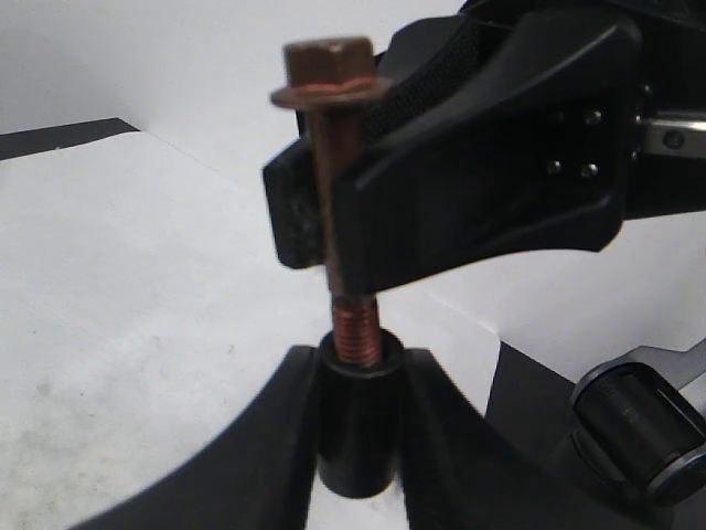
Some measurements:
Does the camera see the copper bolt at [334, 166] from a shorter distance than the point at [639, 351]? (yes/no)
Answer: Yes.
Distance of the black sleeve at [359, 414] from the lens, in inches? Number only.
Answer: 4.1
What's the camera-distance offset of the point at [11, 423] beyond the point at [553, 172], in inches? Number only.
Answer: 9.2
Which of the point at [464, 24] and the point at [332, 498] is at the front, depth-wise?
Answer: point at [464, 24]
